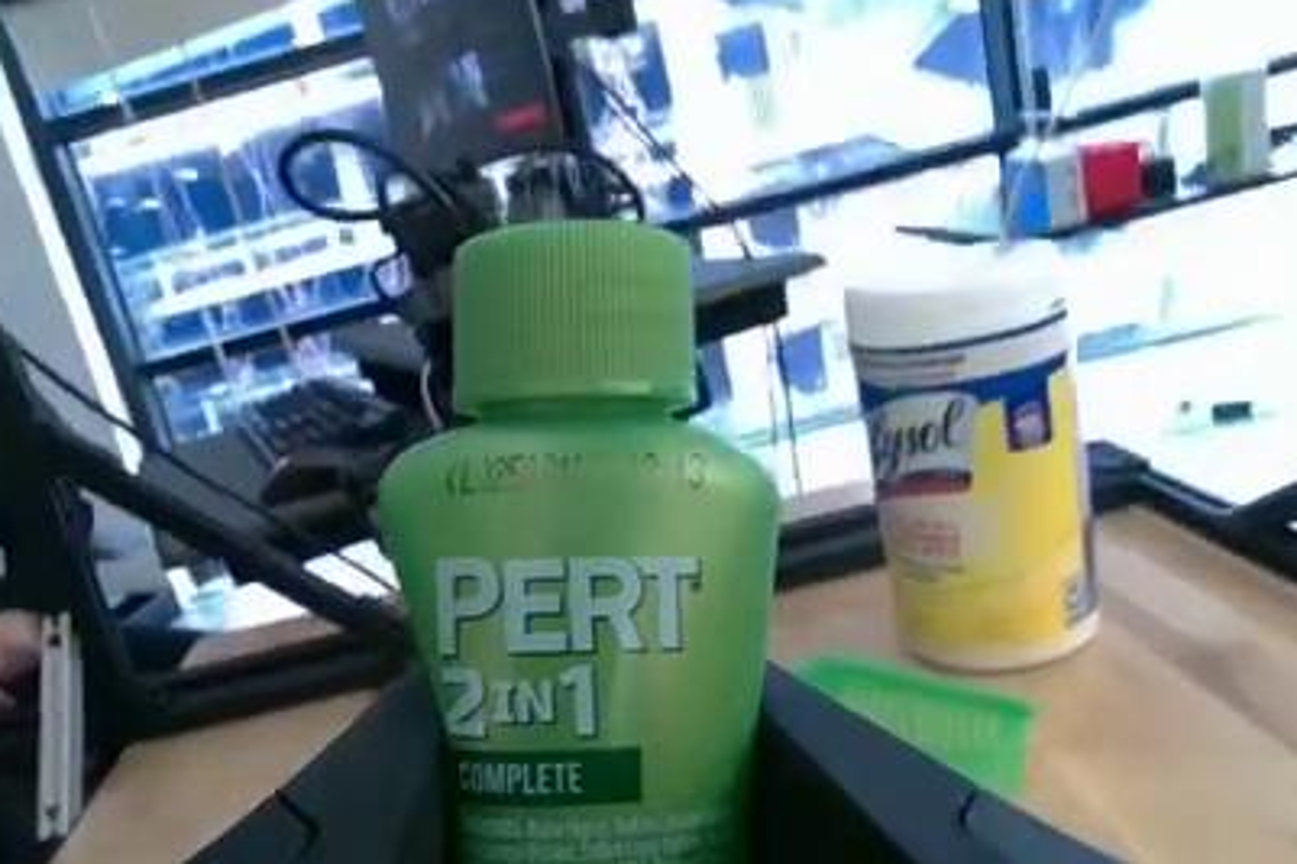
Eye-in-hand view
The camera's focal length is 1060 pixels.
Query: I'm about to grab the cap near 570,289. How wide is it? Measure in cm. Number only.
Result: 2.2
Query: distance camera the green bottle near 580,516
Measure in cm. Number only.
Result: 8.6
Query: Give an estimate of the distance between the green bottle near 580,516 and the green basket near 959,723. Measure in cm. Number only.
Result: 41.6
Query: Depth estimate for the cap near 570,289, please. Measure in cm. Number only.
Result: 9.1
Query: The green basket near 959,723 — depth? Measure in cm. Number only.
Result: 44.8
